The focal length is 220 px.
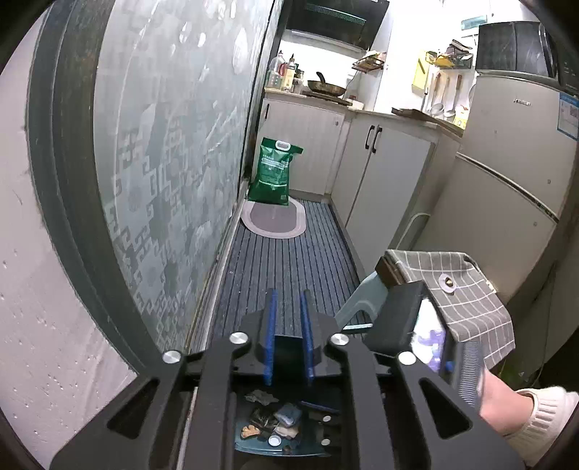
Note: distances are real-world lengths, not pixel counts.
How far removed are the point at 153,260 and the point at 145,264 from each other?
2.3cm

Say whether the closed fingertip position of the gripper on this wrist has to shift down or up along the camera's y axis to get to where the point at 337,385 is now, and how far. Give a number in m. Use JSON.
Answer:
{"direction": "down", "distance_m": 0.018}

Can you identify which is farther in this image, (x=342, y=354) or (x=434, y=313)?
(x=434, y=313)

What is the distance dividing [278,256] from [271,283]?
0.603 feet

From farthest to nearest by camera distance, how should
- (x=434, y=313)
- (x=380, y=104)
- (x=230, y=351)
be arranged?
(x=380, y=104), (x=434, y=313), (x=230, y=351)

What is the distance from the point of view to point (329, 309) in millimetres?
821

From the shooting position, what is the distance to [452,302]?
0.956 ft

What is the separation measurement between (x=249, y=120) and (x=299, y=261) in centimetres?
69.8

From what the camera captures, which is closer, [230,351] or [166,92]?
[230,351]

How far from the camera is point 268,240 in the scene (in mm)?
1114

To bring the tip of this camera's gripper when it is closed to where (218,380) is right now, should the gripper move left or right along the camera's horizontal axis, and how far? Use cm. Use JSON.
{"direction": "left", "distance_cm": 2.1}

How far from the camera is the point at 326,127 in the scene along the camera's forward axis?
130.4 centimetres

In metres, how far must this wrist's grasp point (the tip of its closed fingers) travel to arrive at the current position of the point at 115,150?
0.189

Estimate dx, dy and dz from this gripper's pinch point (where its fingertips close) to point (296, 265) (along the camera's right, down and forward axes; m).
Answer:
(0.042, 0.080, 0.871)

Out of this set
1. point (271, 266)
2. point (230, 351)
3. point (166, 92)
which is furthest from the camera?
point (271, 266)

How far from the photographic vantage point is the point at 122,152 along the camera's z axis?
0.496ft

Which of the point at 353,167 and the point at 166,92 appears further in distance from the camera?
the point at 353,167

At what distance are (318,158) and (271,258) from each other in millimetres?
823

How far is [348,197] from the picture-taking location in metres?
1.251

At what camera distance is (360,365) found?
6.4 centimetres

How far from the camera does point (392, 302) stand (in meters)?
0.142

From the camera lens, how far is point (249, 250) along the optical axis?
102.5cm

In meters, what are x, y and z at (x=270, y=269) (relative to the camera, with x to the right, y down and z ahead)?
(-0.072, 0.128, 0.939)

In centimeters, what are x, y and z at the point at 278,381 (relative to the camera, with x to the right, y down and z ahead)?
(-2.2, 36.6, 48.8)

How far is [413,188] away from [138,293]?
2.521 feet

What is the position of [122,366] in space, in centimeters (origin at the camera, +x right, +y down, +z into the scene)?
(-13.2, 10.2, 11.9)

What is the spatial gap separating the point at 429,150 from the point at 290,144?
38.53 inches
